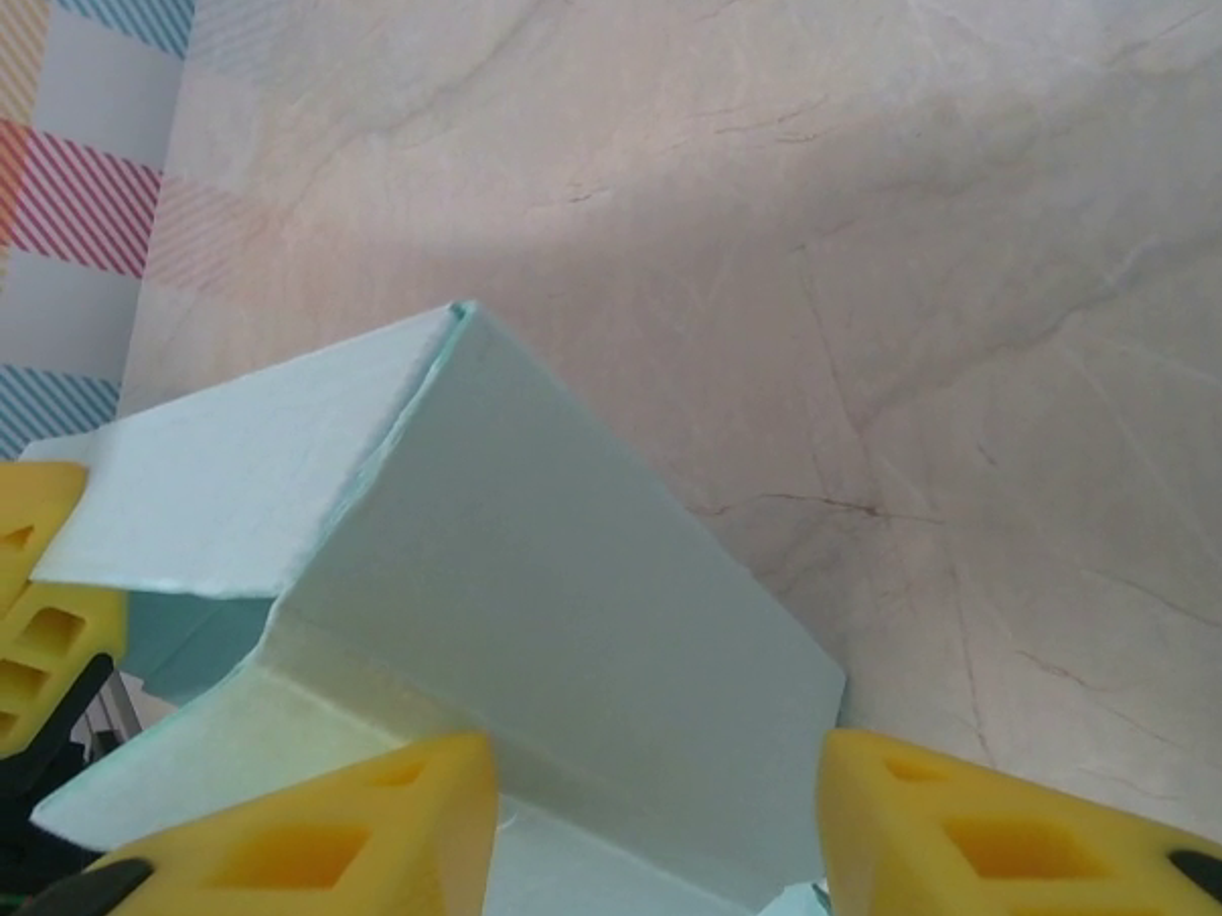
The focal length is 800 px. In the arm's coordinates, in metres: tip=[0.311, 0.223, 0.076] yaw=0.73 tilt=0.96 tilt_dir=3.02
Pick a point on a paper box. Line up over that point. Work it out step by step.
Paper box: pixel (379, 542)
Spot straight below the gripper: (909, 724)
Gap right in the image: about -0.011 m
Gap up in the image: about 0.026 m
Image right, in the arm's axes = (cos(yaw), sin(yaw)) = (cos(0.73), sin(0.73)) = (0.745, 0.667)
Image up, in the arm's axes = (-sin(yaw), cos(yaw)) = (-0.667, 0.745)
Move = gap right * image right + gap up * image up = -0.011 * (0.745, 0.667) + 0.026 * (-0.667, 0.745) = (-0.026, 0.012) m
Target = tip + move = (0.311, 0.223) + (-0.026, 0.012) = (0.285, 0.235) m
Length of the move = sqrt((-0.026)^2 + 0.012^2) = 0.029 m
Lined up already (within 0.02 m)? 0.029 >= 0.02, so no
